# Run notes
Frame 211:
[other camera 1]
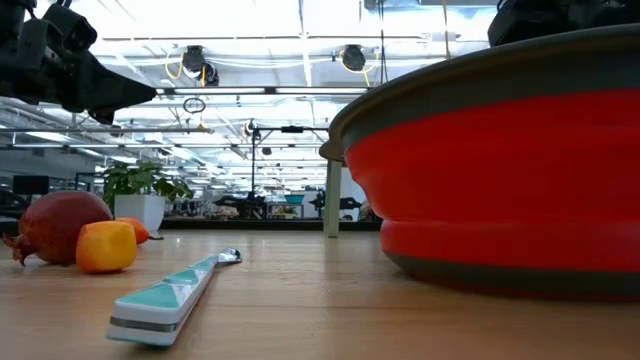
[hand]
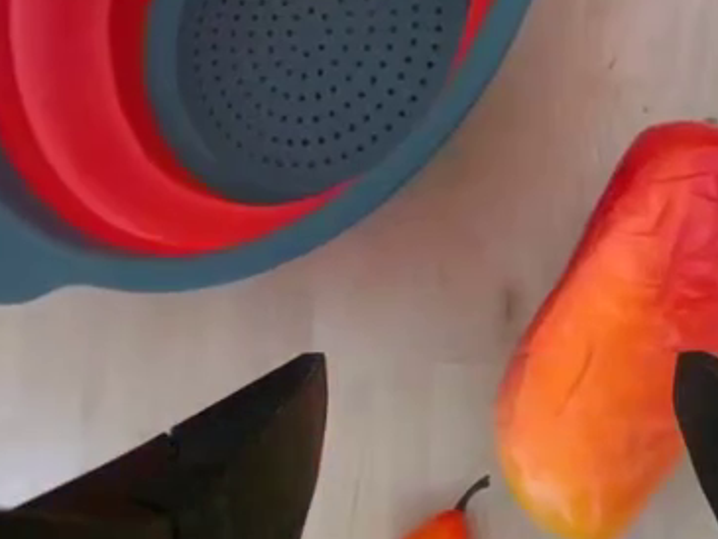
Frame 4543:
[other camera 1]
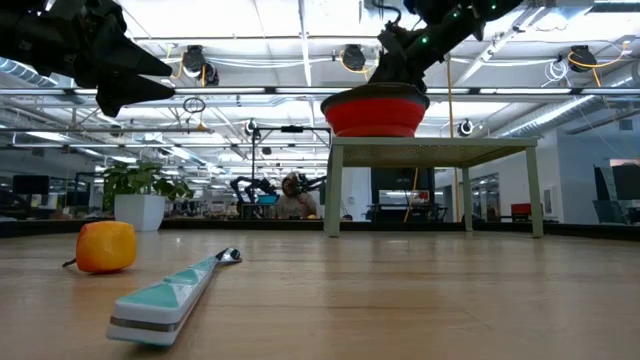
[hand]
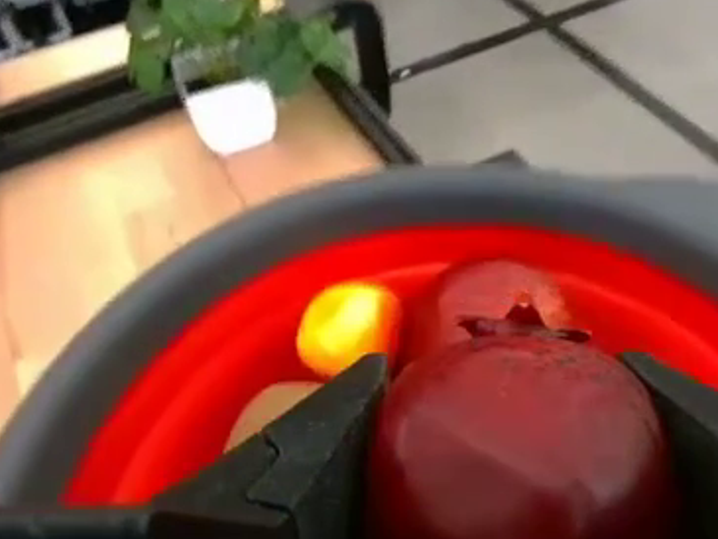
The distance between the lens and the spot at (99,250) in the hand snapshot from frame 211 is 188 mm.
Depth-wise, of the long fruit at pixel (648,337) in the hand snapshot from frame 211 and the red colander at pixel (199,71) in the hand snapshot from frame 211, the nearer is the long fruit.
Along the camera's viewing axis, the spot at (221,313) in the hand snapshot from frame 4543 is 182 mm out.
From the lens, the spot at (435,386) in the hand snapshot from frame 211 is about 221 mm away.
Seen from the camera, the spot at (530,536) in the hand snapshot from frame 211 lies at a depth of 204 mm.
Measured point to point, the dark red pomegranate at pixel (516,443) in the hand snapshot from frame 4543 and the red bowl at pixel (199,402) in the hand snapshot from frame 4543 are 123 mm apart.
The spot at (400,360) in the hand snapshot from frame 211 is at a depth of 227 mm.
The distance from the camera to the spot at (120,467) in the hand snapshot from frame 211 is 70 mm.
